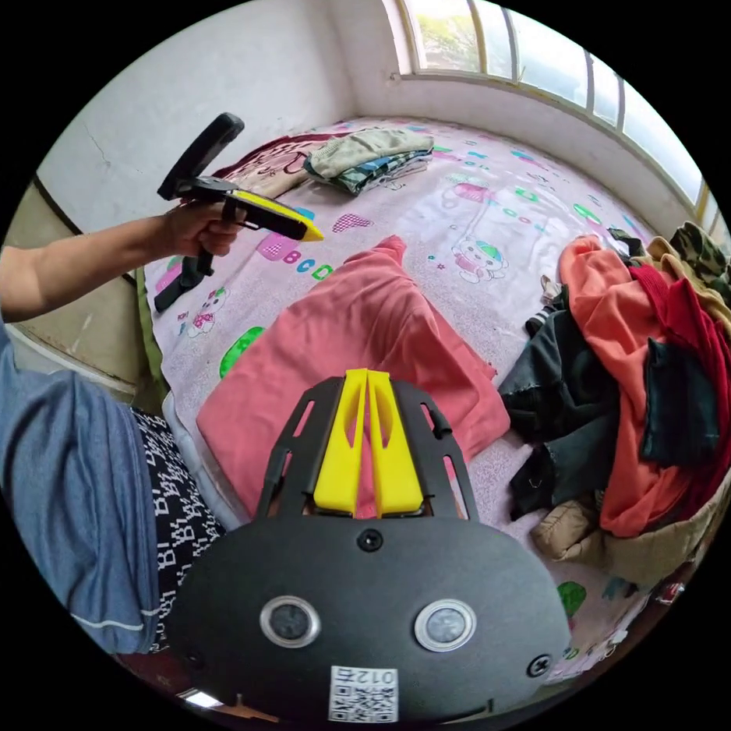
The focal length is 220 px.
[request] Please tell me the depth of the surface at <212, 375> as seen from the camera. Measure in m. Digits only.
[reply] 0.408
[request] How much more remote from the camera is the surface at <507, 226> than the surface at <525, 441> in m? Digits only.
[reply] 0.193
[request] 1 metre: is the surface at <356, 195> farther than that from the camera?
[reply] no
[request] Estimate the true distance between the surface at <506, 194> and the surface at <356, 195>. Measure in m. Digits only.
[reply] 0.556
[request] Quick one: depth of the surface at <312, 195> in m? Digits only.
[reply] 0.678
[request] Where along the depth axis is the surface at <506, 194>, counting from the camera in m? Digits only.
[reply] 0.558
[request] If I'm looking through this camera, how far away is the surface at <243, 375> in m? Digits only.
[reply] 0.324
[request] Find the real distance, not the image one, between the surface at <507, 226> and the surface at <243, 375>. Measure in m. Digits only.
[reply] 0.766
